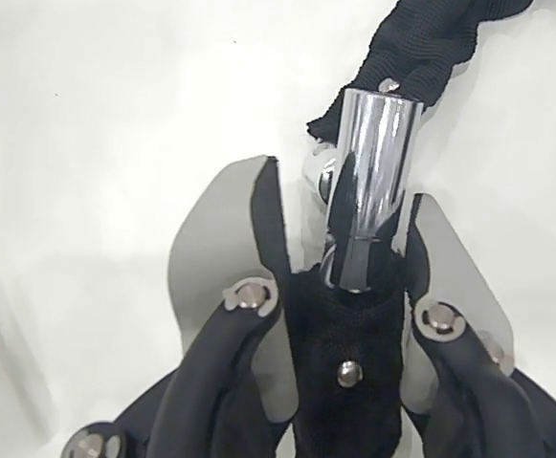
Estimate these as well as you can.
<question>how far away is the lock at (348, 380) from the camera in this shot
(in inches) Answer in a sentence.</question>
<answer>The depth of the lock at (348, 380) is 4.4 in.</answer>
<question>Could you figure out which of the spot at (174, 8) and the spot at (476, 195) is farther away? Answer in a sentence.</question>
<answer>Between the spot at (174, 8) and the spot at (476, 195), the one lying at greater depth is the spot at (174, 8).</answer>
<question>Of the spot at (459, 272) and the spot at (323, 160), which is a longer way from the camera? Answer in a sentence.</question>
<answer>Depth comparison of the spot at (459, 272) and the spot at (323, 160): the farther is the spot at (323, 160).</answer>
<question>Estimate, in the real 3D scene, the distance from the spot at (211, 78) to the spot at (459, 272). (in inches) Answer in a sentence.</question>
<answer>The 3D distance between the spot at (211, 78) and the spot at (459, 272) comes to 4.2 in.</answer>
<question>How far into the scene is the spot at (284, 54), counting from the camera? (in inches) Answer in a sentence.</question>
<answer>The distance from the camera to the spot at (284, 54) comes out to 6.1 in.</answer>
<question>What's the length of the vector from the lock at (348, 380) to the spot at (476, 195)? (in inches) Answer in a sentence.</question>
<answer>In the real scene, the lock at (348, 380) and the spot at (476, 195) are separated by 2.7 in, point to point.</answer>
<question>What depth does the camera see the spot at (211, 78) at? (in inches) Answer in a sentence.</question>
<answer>The camera depth at the spot at (211, 78) is 6.2 in.</answer>
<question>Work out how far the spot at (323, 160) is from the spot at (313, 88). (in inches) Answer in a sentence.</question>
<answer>Measured in 3D, the distance from the spot at (323, 160) to the spot at (313, 88) is 1.5 in.</answer>
